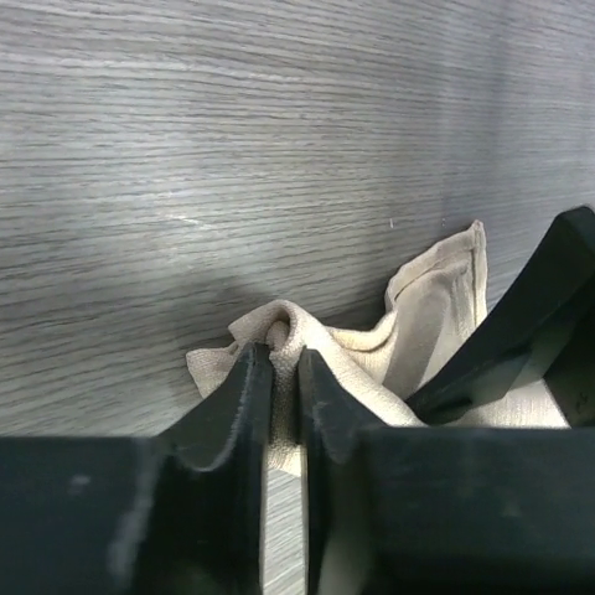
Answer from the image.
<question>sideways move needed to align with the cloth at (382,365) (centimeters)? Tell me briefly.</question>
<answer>Should be 3.8 centimetres to the right.</answer>
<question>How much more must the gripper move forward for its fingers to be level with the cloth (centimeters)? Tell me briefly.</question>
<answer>1.9 centimetres forward.</answer>
